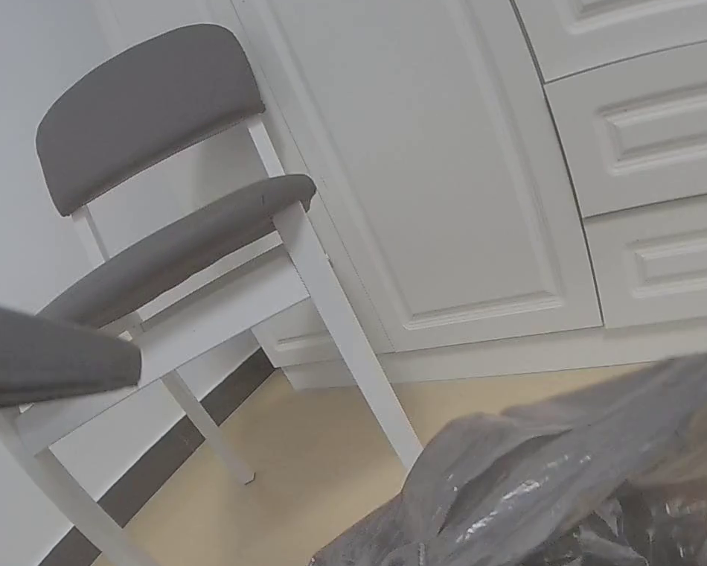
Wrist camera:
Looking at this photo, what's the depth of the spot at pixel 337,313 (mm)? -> That's 317 millimeters.
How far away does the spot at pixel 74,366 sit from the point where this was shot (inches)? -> The spot at pixel 74,366 sits about 3.2 inches away.
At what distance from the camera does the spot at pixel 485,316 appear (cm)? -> Around 62.1 centimeters.
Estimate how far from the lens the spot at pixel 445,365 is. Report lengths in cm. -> Roughly 72.3 centimeters.
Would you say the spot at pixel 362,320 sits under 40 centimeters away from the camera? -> no
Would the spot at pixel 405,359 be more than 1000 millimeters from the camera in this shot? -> no
